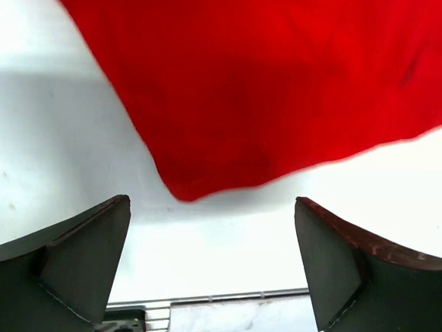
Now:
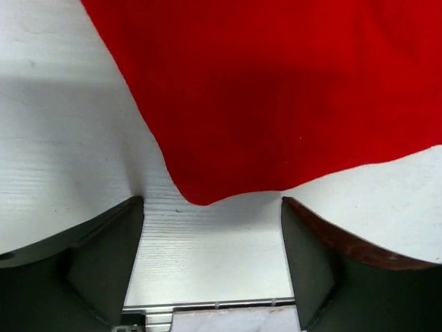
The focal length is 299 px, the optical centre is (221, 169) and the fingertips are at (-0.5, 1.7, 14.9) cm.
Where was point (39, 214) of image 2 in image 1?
[51, 216]
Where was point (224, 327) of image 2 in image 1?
[219, 322]
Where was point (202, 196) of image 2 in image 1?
[188, 194]
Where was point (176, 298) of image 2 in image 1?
[171, 293]
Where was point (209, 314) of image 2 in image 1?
[203, 307]
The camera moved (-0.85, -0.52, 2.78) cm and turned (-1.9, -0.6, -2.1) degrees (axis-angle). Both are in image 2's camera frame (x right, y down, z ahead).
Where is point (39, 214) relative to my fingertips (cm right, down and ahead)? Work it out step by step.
Same point in image 1: (51, 216)
Lens distortion: small
Without the rotation = (51, 216) rotated by (1.9, 0.6, 2.1) degrees = (54, 200)
Parallax in x = 54 - 39 = 15 px
Pixels from centre = 54 - 221 = -167 px
Depth = (focal length * move right - pixels from centre * move ahead) / parallax = (299 * (-0.85) - (-167) * 2.78) / 15 = (-254.15 - (-464.26)) / 15 = 210.11 / 15 = 14.0 cm
Right of the camera = (x - centre x) * depth / focal length = (39 - 221) * 14.0 / 299 = -8.5 cm
Down from the camera = (y - centre y) * depth / focal length = (214 - 169) * 14.0 / 299 = 2.1 cm
Offset = (right, down, depth) - fingertips = (-8.5, 2.1, 14.0) - (-0.5, 1.7, 14.9) = (-8.0, 0.4, -0.9) cm
Would the fingertips close on that exact spot? no
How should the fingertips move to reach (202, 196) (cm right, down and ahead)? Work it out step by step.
Same point in image 1: (188, 194)
Lens distortion: small
Without the rotation = (188, 194) rotated by (1.9, 0.6, 2.1) degrees = (191, 183)
Parallax in y = 183 - 196 = -13 px
Pixels from centre = 183 - 169 = 14 px
Depth = (focal length * move down - pixels from centre * move ahead) / parallax = (299 * (-0.52) - 14 * 2.78) / (-13) = (-155.48 - 38.92) / (-13) = -194.4 / (-13) = 15.0 cm
Right of the camera = (x - centre x) * depth / focal length = (202 - 221) * 15.0 / 299 = -1.0 cm
Down from the camera = (y - centre y) * depth / focal length = (196 - 169) * 15.0 / 299 = 1.4 cm
Offset = (right, down, depth) - fingertips = (-1.0, 1.4, 15.0) - (-0.5, 1.7, 14.9) = (-0.5, -0.3, 0.1) cm
Would the fingertips close on that exact spot? yes
